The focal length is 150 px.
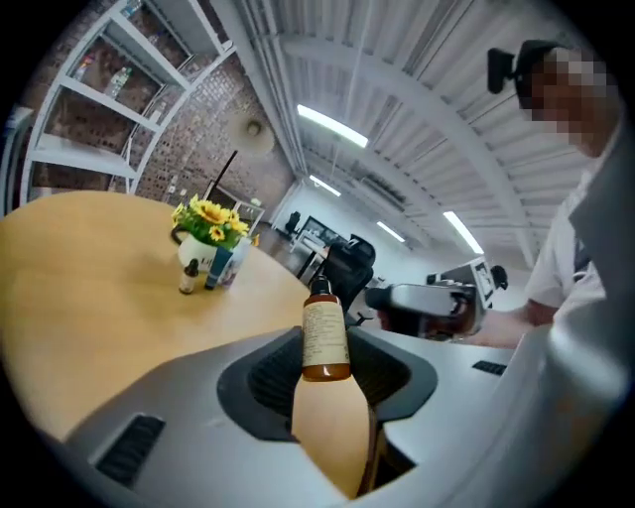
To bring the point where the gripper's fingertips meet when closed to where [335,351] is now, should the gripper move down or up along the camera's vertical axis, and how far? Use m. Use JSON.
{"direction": "down", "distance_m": 0.020}

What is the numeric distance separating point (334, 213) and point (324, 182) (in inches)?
48.08

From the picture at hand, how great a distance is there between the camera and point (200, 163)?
183.1cm

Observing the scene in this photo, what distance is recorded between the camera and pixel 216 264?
30.1 centimetres

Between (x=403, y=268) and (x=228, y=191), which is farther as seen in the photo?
(x=403, y=268)

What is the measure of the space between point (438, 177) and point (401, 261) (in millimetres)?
3823

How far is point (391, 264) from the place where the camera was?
5412mm

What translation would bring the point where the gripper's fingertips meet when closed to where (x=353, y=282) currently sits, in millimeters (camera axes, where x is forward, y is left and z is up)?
(999, -239, -198)

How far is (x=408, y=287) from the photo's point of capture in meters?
0.140

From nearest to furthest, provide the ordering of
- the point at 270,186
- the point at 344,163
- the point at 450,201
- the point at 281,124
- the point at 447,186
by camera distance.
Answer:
the point at 447,186
the point at 450,201
the point at 281,124
the point at 344,163
the point at 270,186

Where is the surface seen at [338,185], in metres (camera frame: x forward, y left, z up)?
(5.117, -0.632, 2.314)

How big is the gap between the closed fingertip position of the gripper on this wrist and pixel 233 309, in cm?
31.2

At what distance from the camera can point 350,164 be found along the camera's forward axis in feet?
12.387

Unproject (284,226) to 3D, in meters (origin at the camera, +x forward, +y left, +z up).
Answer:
(5.457, 1.378, 0.845)

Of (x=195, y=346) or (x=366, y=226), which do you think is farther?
(x=366, y=226)

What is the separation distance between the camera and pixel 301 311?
1.635 feet

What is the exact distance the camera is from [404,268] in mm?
5419

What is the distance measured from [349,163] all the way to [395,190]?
4.697ft

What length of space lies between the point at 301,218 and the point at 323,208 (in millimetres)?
907

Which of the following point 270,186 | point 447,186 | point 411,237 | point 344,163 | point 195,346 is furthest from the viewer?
point 411,237

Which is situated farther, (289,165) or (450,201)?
(289,165)

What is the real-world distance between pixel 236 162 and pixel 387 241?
5.276 metres

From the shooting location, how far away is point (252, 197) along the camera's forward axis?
4058 mm

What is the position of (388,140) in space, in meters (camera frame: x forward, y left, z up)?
(2.225, -1.216, 1.977)

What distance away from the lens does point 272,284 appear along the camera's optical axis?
1.796 ft

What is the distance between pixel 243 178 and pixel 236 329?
380.0cm

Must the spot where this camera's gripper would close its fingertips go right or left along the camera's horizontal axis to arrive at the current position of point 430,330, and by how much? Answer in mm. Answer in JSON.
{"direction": "right", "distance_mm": 146}
